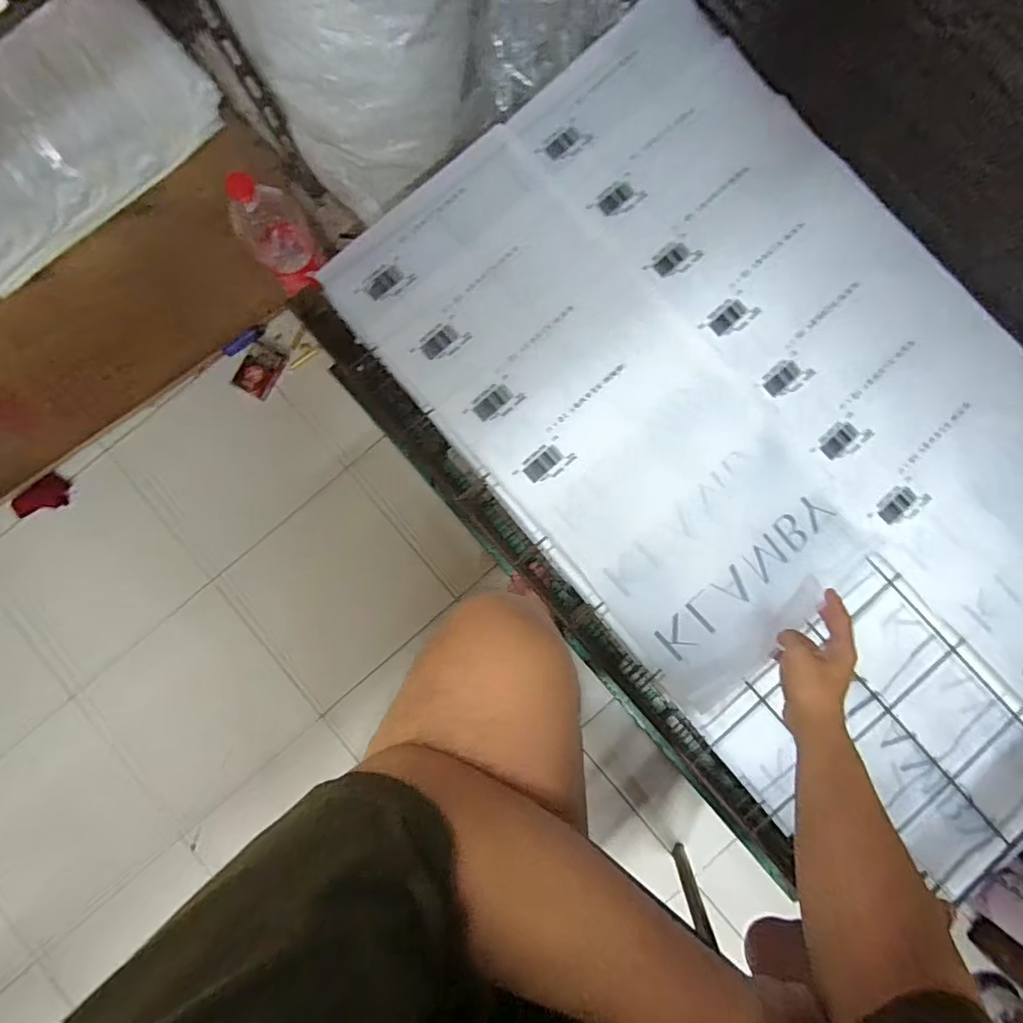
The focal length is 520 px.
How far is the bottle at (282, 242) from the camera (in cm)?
70.8
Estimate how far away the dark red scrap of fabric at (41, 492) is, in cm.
89.3
